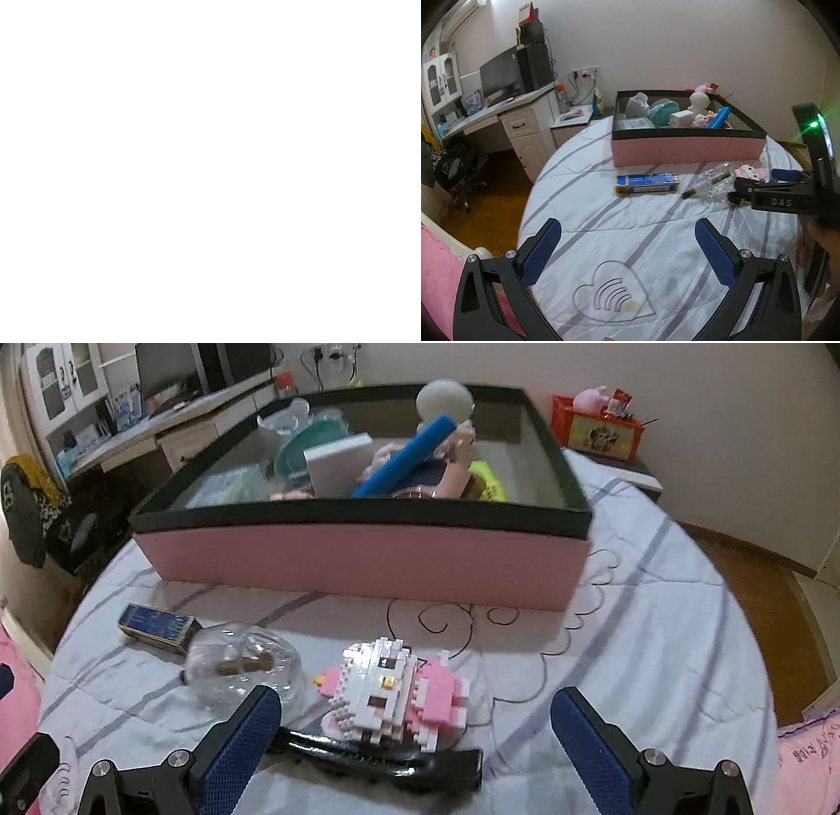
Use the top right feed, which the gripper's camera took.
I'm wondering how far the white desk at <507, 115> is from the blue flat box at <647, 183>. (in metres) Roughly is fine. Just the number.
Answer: 1.08
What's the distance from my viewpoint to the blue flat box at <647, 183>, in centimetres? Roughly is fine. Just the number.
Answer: 19
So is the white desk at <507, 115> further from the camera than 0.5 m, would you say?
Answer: Yep.
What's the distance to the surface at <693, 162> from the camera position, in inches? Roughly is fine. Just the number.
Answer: 9
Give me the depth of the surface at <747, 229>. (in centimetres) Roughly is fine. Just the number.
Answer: 14
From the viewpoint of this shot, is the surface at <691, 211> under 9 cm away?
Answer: Nope.
